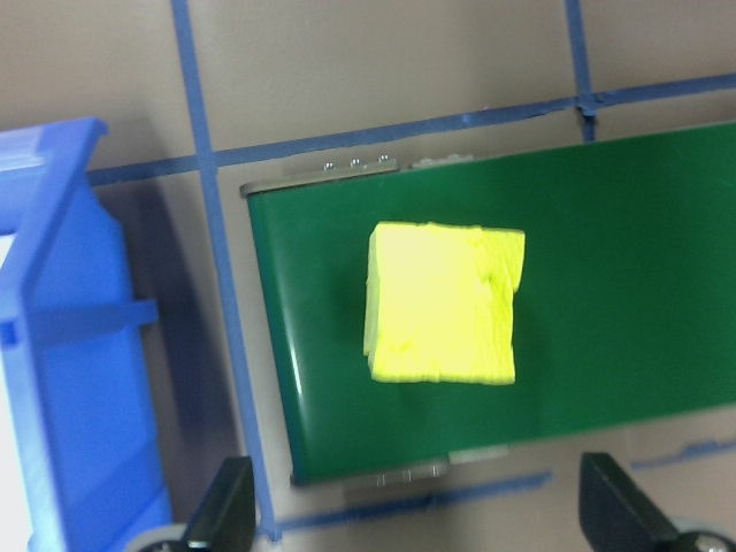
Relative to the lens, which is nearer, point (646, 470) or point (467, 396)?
point (467, 396)

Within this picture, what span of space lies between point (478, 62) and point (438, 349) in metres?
0.19

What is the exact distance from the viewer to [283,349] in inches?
10.57

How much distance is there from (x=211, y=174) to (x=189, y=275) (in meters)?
0.06

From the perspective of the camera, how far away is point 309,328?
10.52 inches

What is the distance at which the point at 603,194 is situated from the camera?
0.27m

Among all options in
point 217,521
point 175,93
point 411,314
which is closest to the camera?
point 217,521

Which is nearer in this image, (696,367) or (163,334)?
(696,367)

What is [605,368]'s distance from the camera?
0.27 m

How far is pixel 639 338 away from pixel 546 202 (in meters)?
0.08

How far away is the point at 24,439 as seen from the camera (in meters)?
0.20

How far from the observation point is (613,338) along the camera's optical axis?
27.1 cm

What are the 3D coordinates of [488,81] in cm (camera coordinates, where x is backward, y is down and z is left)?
(-33.4, -12.3, -7.3)

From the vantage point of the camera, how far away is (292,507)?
0.34 metres

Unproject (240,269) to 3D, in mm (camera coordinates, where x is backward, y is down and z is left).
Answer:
(-333, -4, 82)

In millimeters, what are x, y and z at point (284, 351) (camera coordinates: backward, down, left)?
(-268, 38, 44)

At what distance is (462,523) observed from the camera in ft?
1.12

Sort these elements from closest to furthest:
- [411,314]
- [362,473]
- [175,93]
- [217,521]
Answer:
[217,521], [411,314], [362,473], [175,93]

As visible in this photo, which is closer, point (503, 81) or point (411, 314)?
point (411, 314)

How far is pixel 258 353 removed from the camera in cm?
33.4

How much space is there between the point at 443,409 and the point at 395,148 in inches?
6.40

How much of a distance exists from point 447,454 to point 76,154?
0.24 metres

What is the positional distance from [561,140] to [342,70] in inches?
5.71
